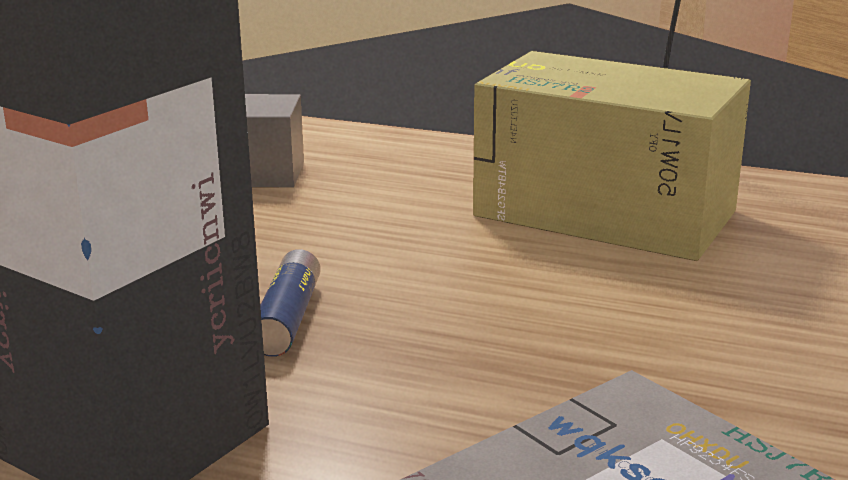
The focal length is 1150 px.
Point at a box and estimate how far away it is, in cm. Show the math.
Position in the image: (610, 151)
Edge pixels: (474, 137), (739, 172)
Apparent size = √((739 - 474)² + (172 - 137)²) = 267 px
Actual size ≈ 13.4 cm
Depth = focal length · actual size / apparent size = 1150 · 13.4 / 267 = 57.7 cm
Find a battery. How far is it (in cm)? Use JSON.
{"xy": [287, 300], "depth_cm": 47.2}
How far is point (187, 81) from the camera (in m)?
0.344
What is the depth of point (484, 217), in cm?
59.1
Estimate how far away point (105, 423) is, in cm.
35.3
